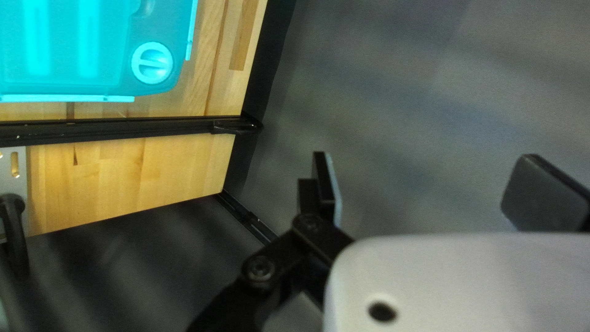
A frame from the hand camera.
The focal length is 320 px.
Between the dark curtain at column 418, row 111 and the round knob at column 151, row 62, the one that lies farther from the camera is the dark curtain.
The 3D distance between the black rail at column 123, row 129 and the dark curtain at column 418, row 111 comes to 421 mm.
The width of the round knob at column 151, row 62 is 40 mm.
